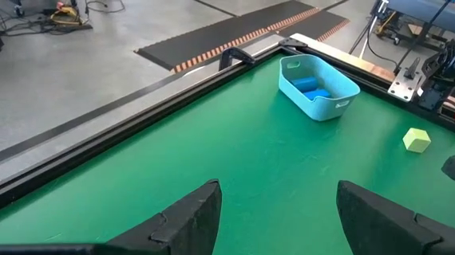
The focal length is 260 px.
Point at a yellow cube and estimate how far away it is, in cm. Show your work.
Location: (417, 139)
Endpoints: (414, 151), (419, 129)
Size in the image = √((419 - 414)² + (151 - 129)²) = 23 px
Actual size ≈ 4.2 cm
Distance = focal length · actual size / size in the image = 260 · 4.2 / 23 = 47.5 cm
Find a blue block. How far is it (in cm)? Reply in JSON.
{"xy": [306, 84], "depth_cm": 55.7}
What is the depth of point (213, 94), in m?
0.506
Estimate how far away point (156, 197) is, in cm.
32.1
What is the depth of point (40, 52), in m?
2.159
